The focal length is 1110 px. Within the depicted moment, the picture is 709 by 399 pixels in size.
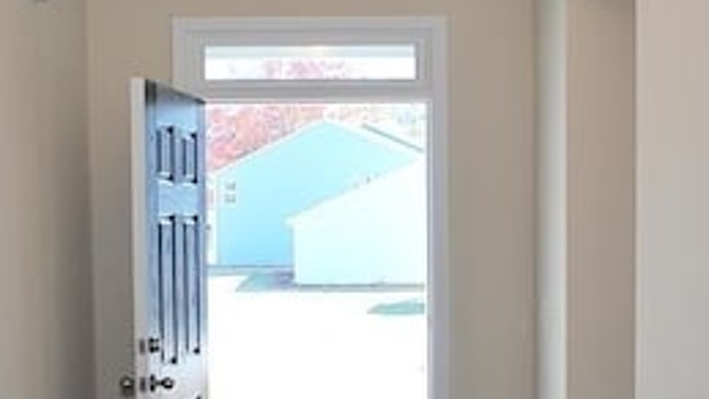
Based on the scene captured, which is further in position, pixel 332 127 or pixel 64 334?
pixel 332 127

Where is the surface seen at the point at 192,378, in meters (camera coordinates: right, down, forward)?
(-0.69, 0.76, 4.62)

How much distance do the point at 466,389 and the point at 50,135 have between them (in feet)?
6.81

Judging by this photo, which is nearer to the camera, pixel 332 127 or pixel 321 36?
pixel 321 36

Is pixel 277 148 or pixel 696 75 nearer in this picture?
pixel 696 75

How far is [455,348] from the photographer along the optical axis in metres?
4.83

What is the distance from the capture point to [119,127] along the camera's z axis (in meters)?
4.81

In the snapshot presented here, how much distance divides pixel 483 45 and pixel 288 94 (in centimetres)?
86

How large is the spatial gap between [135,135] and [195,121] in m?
0.69

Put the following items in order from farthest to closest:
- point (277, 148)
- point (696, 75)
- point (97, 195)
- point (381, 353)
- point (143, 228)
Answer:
1. point (277, 148)
2. point (381, 353)
3. point (97, 195)
4. point (143, 228)
5. point (696, 75)

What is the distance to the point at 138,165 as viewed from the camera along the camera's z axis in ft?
13.3

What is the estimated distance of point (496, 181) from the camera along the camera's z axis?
486 cm

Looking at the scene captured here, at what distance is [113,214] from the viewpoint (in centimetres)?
481

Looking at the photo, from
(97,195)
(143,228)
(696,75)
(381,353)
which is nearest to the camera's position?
(696,75)

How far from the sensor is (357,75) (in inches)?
193

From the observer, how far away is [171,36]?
4837 mm

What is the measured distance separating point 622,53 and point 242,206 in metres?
11.6

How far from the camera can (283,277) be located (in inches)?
623

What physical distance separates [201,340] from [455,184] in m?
1.30

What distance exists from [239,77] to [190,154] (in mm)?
465

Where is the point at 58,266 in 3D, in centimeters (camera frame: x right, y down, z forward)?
(-112, 25, 416)

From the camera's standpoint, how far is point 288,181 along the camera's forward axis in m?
15.3

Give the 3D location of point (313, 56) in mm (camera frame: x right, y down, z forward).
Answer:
(-182, -619, 4906)
